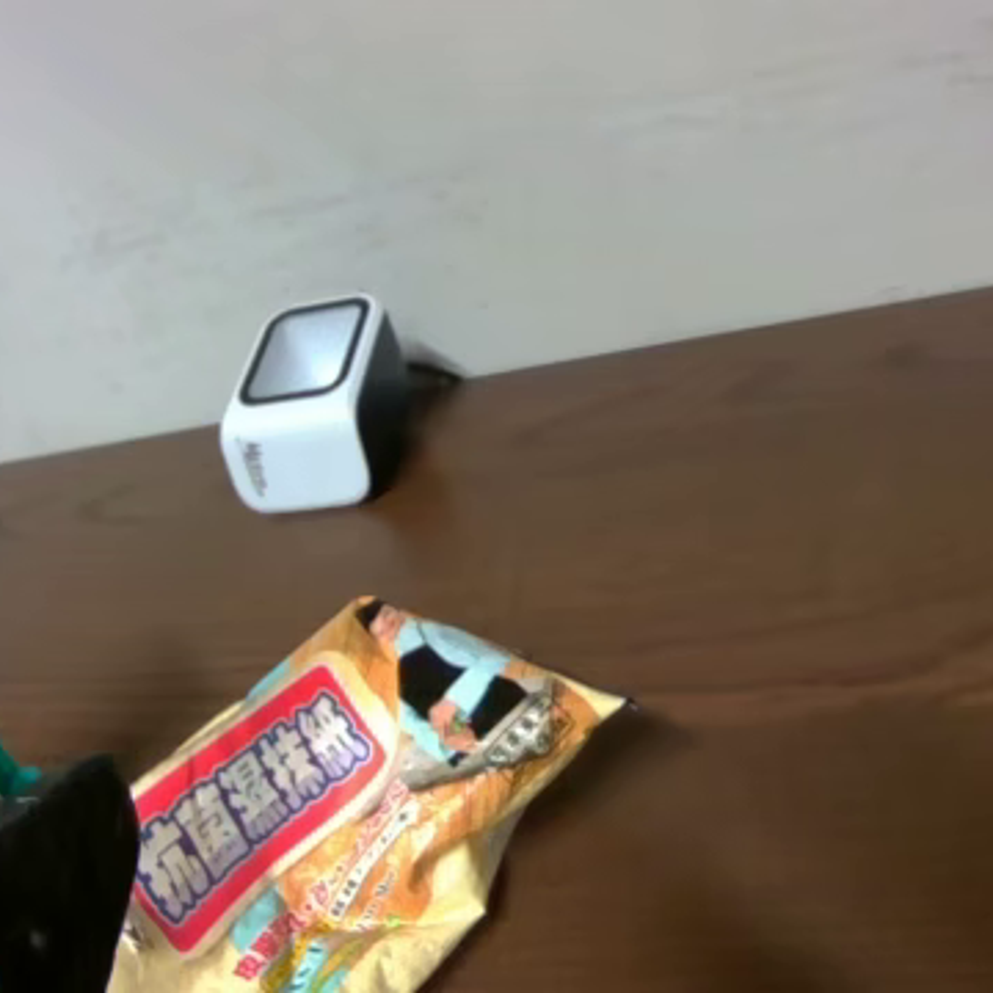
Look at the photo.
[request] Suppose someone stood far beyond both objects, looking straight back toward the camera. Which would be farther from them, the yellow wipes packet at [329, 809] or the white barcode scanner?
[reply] The yellow wipes packet
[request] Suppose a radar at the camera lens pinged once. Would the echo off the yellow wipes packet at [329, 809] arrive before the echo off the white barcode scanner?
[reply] Yes
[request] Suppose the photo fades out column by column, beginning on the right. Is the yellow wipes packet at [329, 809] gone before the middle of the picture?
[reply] No
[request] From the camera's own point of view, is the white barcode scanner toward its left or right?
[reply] Left
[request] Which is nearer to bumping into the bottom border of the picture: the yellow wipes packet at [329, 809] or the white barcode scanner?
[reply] The yellow wipes packet
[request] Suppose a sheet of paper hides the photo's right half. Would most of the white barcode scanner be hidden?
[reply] No
